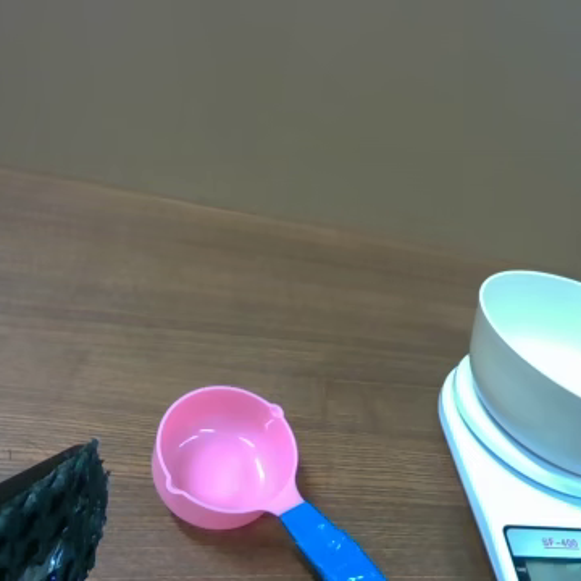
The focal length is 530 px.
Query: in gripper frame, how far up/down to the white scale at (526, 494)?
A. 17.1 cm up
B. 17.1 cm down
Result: B. 17.1 cm down
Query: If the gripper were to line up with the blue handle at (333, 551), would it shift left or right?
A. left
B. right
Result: A. left
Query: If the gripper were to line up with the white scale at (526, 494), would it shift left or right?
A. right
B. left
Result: A. right
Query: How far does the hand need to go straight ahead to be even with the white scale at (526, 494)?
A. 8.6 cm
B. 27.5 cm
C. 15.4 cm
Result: C. 15.4 cm
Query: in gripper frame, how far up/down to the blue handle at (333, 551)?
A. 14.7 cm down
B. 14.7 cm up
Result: A. 14.7 cm down
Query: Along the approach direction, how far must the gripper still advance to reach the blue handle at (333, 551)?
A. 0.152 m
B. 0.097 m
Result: B. 0.097 m
